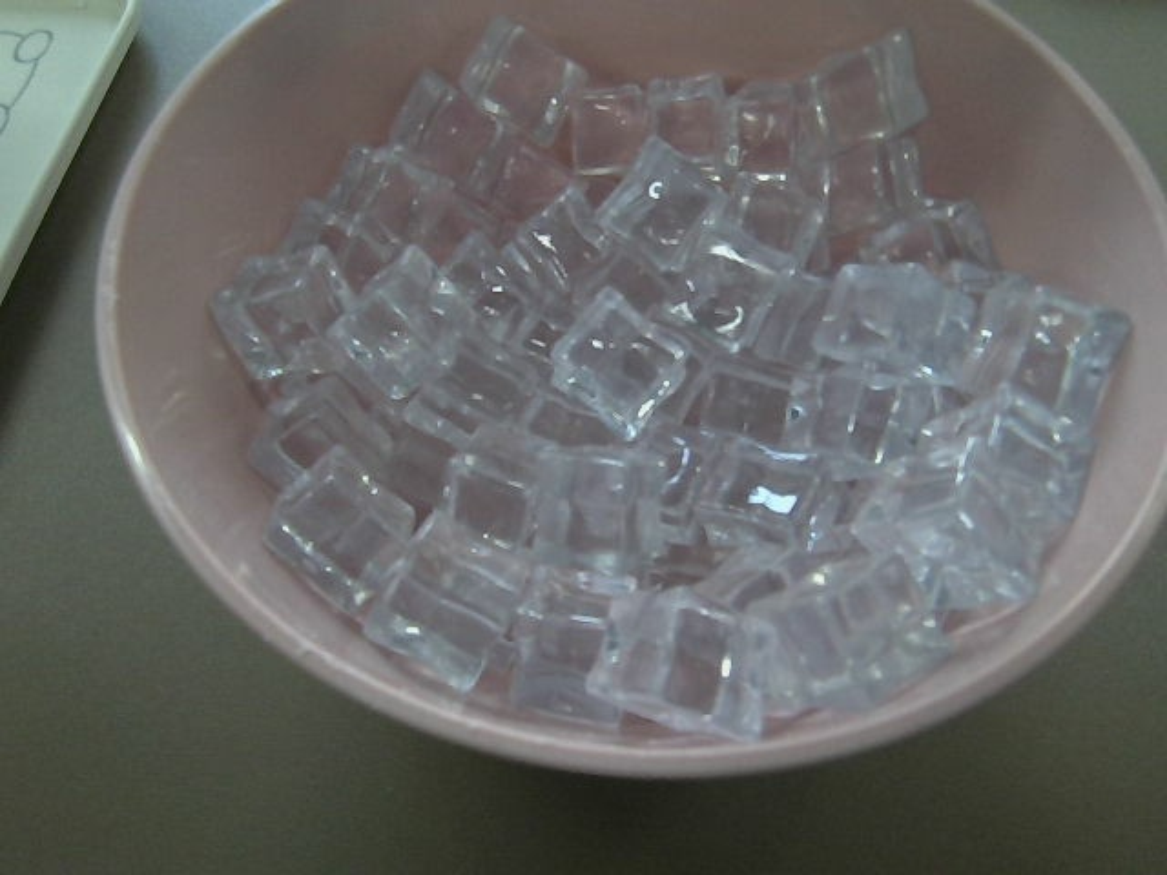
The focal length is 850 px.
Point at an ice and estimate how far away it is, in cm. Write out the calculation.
Position in the image: (640, 420)
Opposite edges: (568, 332), (664, 404)
Size in the image = sqrt((664 - 568)^2 + (404 - 332)^2) = 120 px
Physical size: about 2.7 cm
Distance from the camera = focal length * physical size / size in the image = 850 * 2.7 / 120 = 19.1 cm
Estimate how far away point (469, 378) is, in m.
0.198
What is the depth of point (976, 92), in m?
0.197
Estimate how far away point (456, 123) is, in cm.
21.9
